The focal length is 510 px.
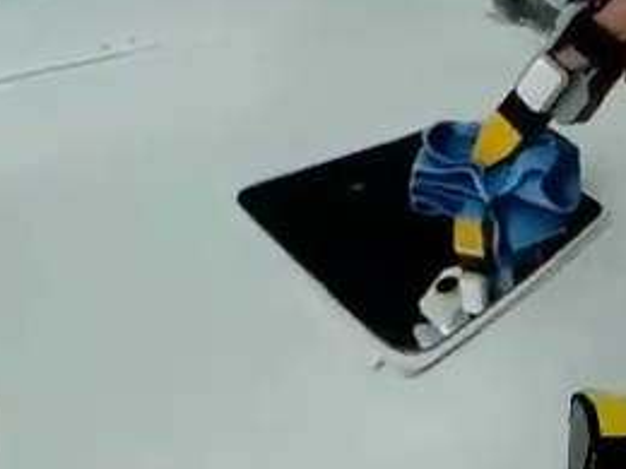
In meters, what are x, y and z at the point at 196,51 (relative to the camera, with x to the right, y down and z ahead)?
(-0.138, -0.219, 0.574)

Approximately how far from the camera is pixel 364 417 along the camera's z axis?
0.713 feet

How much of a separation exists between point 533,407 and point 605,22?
22.2 cm

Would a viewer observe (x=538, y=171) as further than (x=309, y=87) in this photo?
No

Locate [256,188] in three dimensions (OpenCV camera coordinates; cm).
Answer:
(-3.8, -3.1, 34.3)

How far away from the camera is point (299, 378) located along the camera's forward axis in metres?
0.232

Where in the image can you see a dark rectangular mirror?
(352, 227)

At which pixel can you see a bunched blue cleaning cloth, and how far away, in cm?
(497, 193), 31.4 cm

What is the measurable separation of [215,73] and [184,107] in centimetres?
9.1

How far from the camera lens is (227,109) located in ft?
1.471

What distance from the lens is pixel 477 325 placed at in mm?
260

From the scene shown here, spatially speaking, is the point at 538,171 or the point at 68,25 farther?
the point at 68,25

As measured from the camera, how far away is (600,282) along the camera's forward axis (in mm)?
299

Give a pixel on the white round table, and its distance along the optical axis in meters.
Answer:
(80, 152), 0.372 meters

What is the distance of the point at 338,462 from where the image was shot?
19.9cm

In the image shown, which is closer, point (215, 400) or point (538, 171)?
point (215, 400)

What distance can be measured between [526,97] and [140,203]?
258 mm

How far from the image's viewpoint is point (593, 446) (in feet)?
0.285

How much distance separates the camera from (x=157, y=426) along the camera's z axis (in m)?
0.203

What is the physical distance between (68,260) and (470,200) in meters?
0.258
